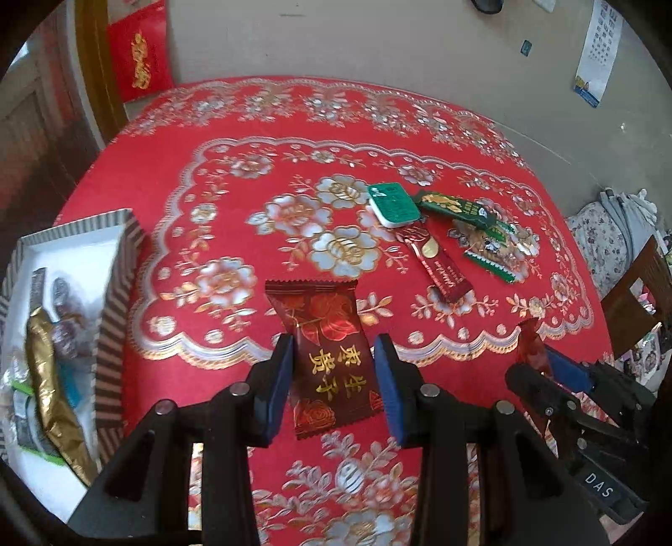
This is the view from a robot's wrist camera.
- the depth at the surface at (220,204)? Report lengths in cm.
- I'd say 23.1 cm.
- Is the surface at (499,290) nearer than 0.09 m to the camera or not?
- nope
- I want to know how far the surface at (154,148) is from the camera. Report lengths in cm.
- 27.2 cm from the camera.
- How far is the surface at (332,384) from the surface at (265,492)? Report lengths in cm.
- roughly 10.4 cm
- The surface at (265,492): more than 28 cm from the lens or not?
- nope
